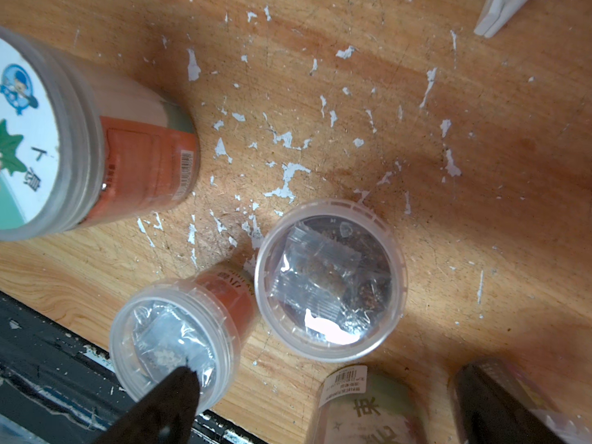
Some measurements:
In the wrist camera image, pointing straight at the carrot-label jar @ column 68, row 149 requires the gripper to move up.
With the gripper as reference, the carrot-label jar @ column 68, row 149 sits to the left.
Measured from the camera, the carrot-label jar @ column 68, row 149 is 11.0 cm away.
